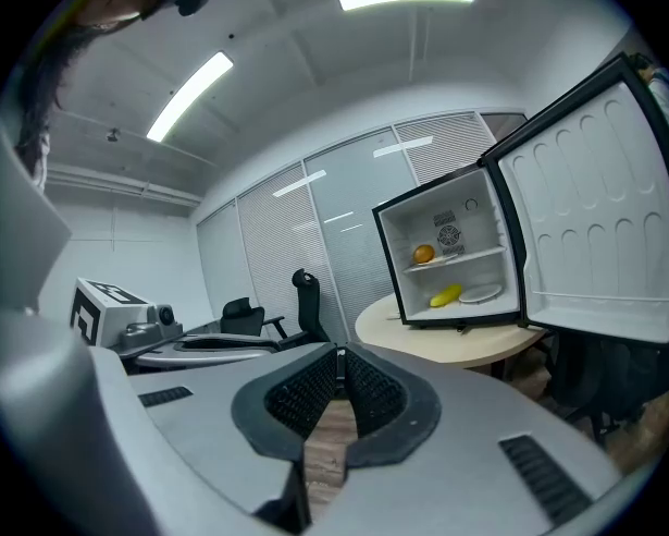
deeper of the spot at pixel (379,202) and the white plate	The spot at pixel (379,202).
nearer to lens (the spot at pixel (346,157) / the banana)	The banana.
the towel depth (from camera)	Not in view.
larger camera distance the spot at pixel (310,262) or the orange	The spot at pixel (310,262).
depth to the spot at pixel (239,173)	2.04 meters.
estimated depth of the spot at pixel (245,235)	2.04 meters.
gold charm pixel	No gold charm in this image.
